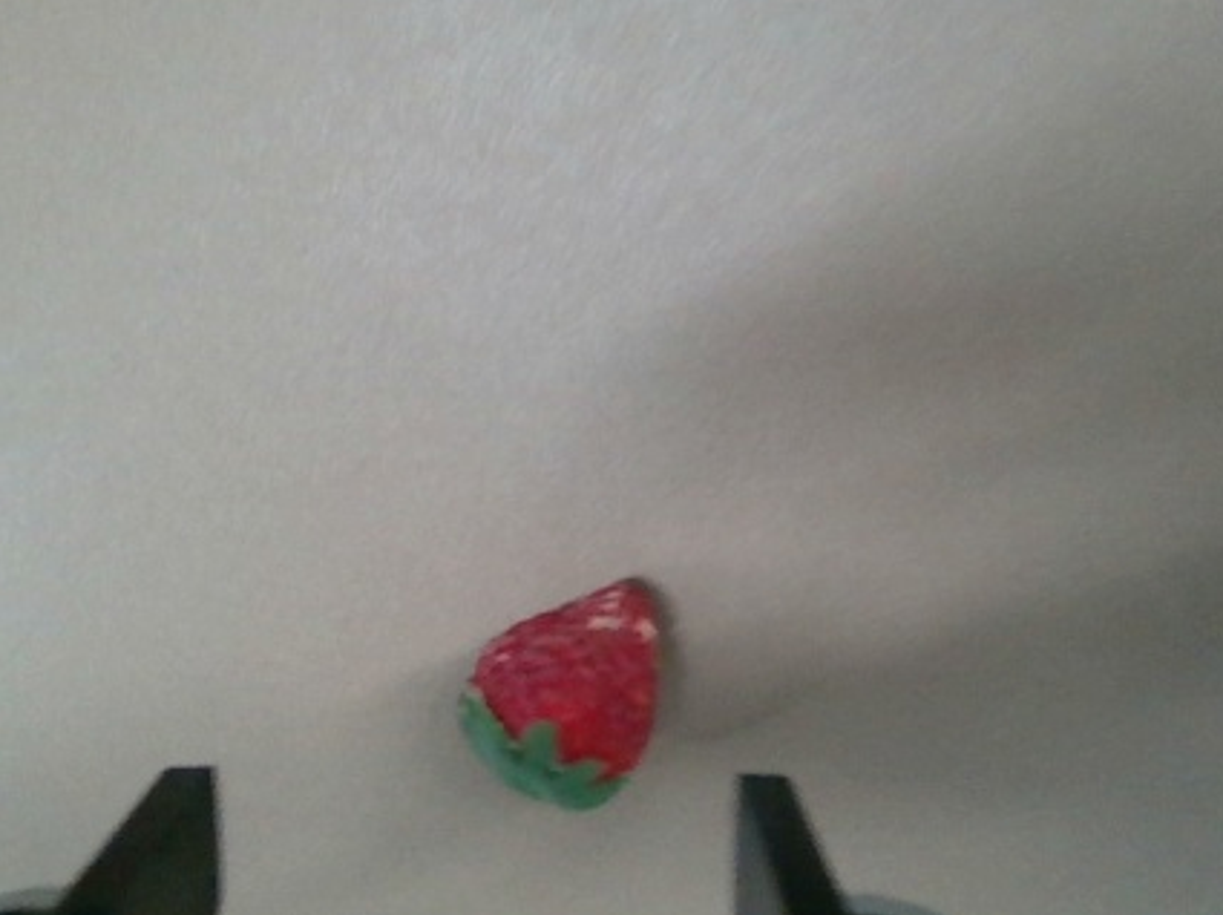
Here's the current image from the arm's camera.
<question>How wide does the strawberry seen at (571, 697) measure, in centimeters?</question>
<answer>approx. 3.5 centimeters</answer>
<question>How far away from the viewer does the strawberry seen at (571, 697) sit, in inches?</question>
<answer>approx. 7.2 inches</answer>
